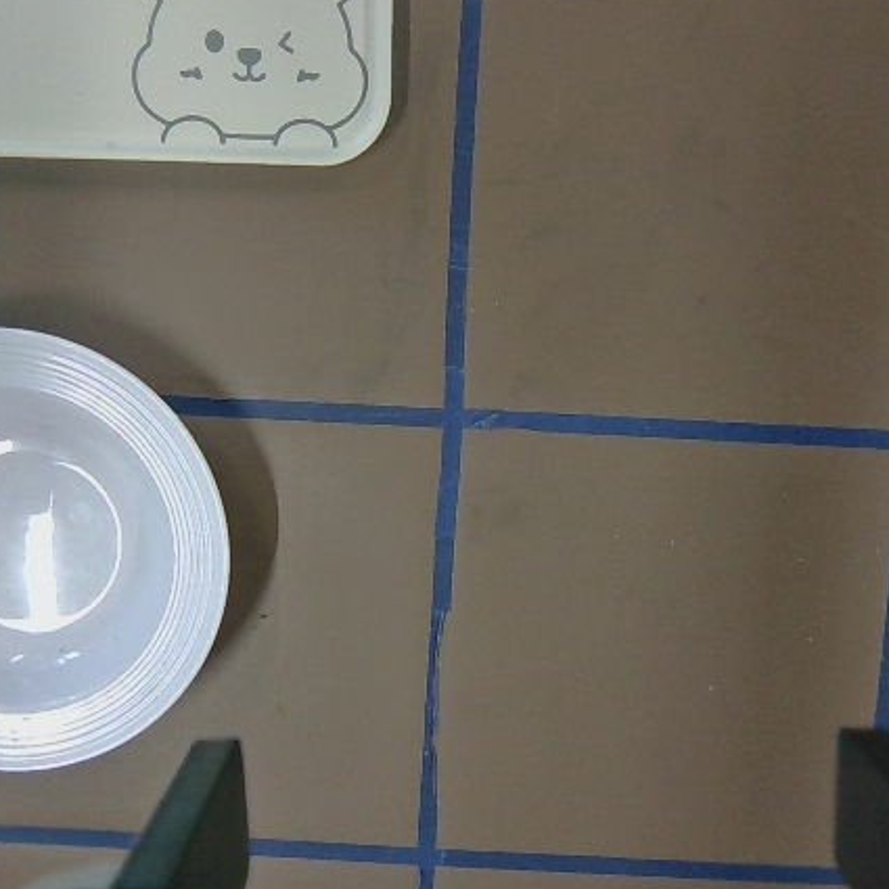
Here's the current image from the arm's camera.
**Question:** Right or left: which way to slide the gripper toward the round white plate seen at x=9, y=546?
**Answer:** left

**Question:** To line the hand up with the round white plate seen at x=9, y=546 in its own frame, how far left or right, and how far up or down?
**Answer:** left: 0.248 meters; down: 0.054 meters

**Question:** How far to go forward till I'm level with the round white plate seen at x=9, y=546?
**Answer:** 0.340 meters

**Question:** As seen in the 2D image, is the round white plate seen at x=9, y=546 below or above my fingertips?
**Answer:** above

